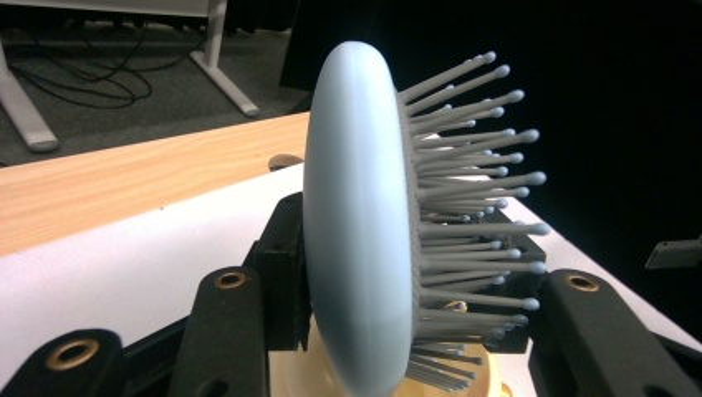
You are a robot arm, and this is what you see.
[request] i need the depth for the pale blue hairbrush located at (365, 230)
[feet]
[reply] Around 0.2 feet.
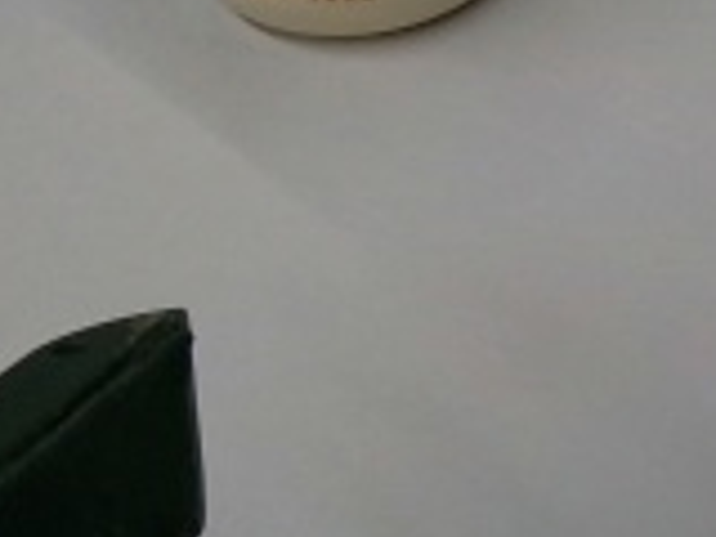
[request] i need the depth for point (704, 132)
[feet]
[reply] Around 0.8 feet.
